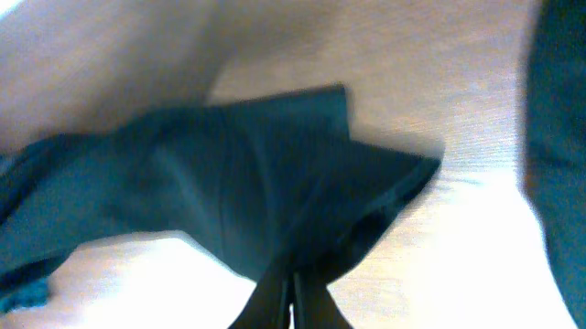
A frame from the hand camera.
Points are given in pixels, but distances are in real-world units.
(1) Straight-line distance, the point at x=329, y=26 to the point at x=529, y=152?
Solution: 22.6 centimeters
(2) does the point at x=408, y=13 sit further than 50 centimeters away from the lens
Write 1 for yes and 0 for no.
Solution: 0
(3) The point at x=329, y=26 or the point at x=529, y=152: which one is nearer the camera?
Solution: The point at x=529, y=152
(4) From the camera's point of view, is the point at x=85, y=75 or the point at x=260, y=84 farther away?
Solution: The point at x=85, y=75
(5) How far off is the point at x=391, y=226 from whoever took this picture?
Solution: 33.0 centimeters
(6) Please verify whether the lens is less than 60 centimeters from the point at x=118, y=89. Write 1 for yes and 0 for no.
Solution: 1
